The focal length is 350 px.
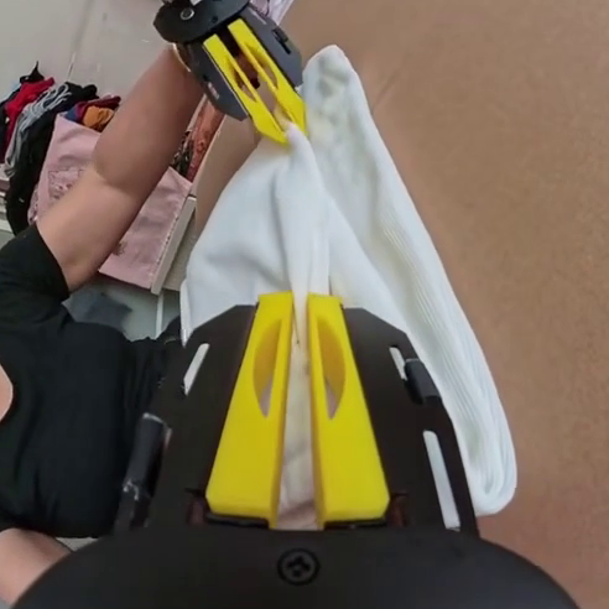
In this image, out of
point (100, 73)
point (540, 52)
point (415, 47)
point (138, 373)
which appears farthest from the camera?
point (100, 73)

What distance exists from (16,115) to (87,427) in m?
1.720

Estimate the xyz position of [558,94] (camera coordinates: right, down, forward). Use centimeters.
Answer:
(17.8, -14.5, 18.0)

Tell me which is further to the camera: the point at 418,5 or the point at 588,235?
the point at 418,5

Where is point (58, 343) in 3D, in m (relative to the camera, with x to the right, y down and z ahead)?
(-0.487, 0.078, 0.592)

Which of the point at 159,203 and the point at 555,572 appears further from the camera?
the point at 159,203

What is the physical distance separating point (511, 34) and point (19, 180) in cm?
213.5

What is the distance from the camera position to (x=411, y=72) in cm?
31.3

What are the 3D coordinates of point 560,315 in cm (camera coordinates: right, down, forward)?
(15.0, 0.6, 17.4)

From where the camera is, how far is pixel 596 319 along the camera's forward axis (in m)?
0.155

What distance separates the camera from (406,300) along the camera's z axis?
0.253m

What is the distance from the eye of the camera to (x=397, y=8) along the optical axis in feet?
1.146

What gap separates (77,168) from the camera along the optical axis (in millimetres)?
1444

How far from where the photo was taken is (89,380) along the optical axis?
23.54 inches

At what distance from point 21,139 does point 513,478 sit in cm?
210.2

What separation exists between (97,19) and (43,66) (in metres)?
0.430

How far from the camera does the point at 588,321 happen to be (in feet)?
0.520

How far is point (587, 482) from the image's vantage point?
0.138 metres

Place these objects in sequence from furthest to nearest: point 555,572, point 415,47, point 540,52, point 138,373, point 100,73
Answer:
1. point 100,73
2. point 138,373
3. point 415,47
4. point 540,52
5. point 555,572

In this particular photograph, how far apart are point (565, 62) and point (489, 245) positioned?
0.502 feet

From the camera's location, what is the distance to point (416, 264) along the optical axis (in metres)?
0.252

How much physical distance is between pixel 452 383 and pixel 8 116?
214.1cm

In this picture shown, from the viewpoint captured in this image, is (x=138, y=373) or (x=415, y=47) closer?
(x=415, y=47)
